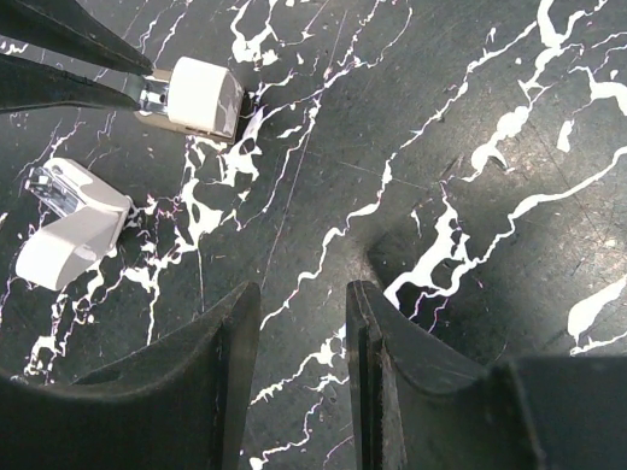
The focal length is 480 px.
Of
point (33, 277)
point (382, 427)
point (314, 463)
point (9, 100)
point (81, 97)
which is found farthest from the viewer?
point (314, 463)

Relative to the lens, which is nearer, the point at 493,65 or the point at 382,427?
the point at 382,427

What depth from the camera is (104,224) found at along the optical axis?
22.0 centimetres

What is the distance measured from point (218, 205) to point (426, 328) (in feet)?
0.37

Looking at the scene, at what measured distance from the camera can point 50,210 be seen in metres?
0.28

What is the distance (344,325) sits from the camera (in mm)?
209

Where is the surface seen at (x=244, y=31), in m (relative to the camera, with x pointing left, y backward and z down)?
(0.032, -0.221, -0.095)

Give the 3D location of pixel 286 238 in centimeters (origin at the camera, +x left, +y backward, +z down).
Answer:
(1.2, -21.8, 0.1)

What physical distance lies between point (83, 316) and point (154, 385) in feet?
0.77

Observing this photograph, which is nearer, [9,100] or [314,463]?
[9,100]

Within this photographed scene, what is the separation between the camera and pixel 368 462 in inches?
4.18

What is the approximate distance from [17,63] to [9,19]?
0.078ft

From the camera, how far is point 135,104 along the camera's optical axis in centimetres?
19.4

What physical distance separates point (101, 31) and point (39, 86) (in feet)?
0.11

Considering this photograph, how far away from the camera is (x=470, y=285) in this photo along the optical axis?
18.7 centimetres

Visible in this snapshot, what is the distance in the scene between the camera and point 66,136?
10.61 inches

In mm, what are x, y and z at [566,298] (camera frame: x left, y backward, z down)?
(-94, -173, 24)

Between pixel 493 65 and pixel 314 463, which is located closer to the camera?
pixel 493 65

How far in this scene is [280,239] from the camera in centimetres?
21.9

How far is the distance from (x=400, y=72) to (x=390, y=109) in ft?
0.05

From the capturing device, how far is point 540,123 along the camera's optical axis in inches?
6.83

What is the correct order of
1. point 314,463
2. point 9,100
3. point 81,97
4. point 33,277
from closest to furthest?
point 9,100
point 81,97
point 33,277
point 314,463

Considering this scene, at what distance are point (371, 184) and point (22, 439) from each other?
174 millimetres
